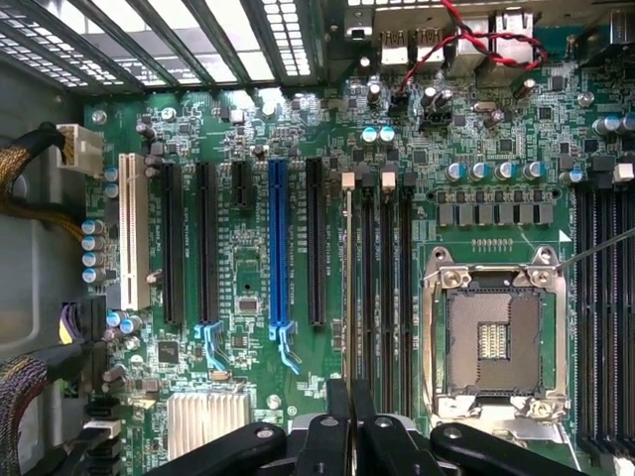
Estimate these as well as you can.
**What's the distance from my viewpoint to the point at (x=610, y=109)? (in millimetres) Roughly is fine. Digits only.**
206

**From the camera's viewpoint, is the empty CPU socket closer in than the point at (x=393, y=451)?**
No

